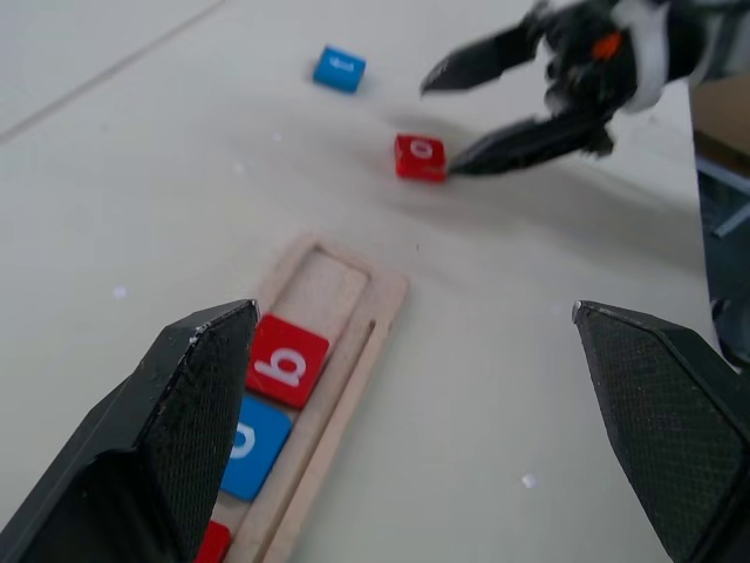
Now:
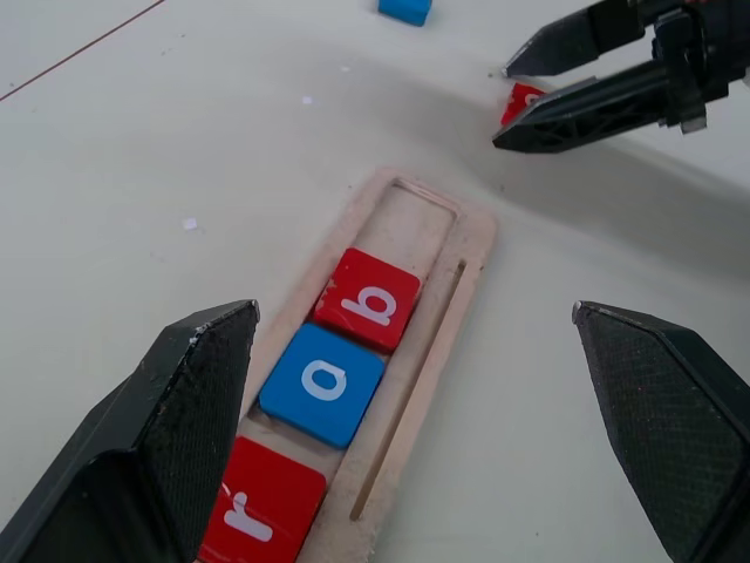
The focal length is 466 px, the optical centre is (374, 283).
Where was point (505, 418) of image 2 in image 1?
[402, 467]
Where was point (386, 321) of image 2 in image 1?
[295, 382]
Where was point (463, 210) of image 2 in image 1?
[377, 272]
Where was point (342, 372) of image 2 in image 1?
[252, 430]
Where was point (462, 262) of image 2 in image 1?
[372, 321]
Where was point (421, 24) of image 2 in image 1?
[353, 91]
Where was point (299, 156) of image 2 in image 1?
[228, 223]
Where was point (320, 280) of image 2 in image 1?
hidden
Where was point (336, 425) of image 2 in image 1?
[244, 480]
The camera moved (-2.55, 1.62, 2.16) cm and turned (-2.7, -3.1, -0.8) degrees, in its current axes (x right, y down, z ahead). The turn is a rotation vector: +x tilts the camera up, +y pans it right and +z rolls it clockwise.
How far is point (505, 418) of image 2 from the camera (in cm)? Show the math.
Match in image 1: (402, 467)
Lens distortion: small
Without the rotation = (402, 467) rotated by (2.7, 3.1, 0.8) degrees = (424, 443)
Shift in x = 424 - 505 = -81 px
Pixels from centre = 424 - 374 = 50 px
Depth = (focal length * move right - pixels from centre * move ahead) / shift = (466 * (-2.55) - 50 * 2.16) / (-81) = (-1188.3 - 108) / (-81) = -1296.3 / (-81) = 16.0 cm
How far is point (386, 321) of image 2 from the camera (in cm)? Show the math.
Match in image 1: (295, 382)
Lens distortion: small
Without the rotation = (295, 382) rotated by (2.7, 3.1, 0.8) degrees = (320, 358)
Shift in x = 320 - 386 = -66 px
Pixels from centre = 320 - 374 = -54 px
Depth = (focal length * move right - pixels from centre * move ahead) / shift = (466 * (-2.55) - (-54) * 2.16) / (-66) = (-1188.3 - (-116.64)) / (-66) = -1071.66 / (-66) = 16.2 cm
